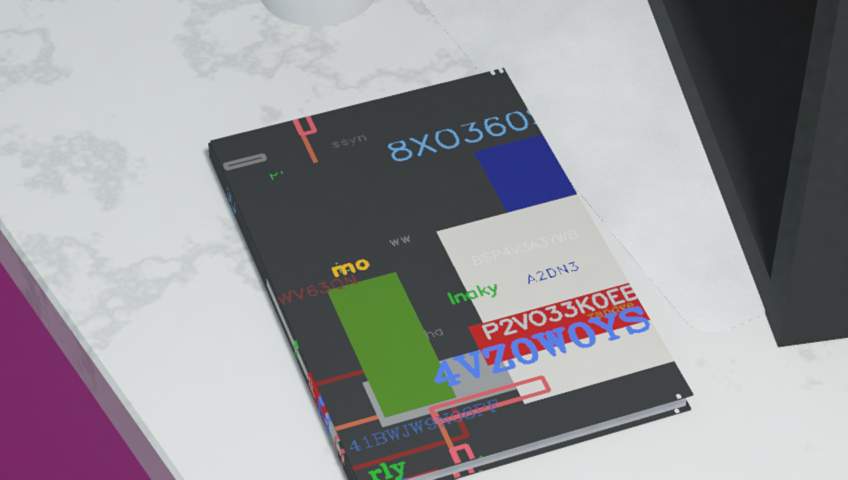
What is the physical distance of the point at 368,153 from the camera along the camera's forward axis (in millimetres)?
884

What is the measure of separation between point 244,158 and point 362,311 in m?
0.093

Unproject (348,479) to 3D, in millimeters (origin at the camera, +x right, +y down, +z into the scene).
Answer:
(-26, 83, 784)

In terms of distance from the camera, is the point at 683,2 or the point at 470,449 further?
the point at 683,2

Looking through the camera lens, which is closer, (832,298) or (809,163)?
(809,163)

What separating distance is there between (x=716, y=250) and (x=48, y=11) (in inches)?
12.00

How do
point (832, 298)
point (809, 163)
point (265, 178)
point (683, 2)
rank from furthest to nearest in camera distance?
point (683, 2) → point (265, 178) → point (832, 298) → point (809, 163)

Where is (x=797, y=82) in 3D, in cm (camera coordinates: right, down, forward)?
(14.9, -6.3, 90.1)

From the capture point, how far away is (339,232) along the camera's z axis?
0.855 metres

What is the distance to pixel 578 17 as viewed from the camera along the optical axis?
0.954 m

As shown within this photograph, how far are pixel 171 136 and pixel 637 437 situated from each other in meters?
0.234

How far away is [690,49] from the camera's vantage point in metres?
0.915

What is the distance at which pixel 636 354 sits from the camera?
81.3 centimetres

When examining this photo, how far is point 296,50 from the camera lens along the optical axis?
940mm

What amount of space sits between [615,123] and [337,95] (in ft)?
0.374

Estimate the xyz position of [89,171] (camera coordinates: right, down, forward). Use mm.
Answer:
(-132, -27, 890)

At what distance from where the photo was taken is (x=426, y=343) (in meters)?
0.817

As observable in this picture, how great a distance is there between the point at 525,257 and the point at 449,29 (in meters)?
0.143

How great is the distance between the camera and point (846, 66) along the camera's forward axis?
728 mm

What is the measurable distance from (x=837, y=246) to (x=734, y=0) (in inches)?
6.95

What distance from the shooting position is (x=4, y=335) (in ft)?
5.703

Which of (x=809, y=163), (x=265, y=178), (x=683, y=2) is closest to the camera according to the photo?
(x=809, y=163)
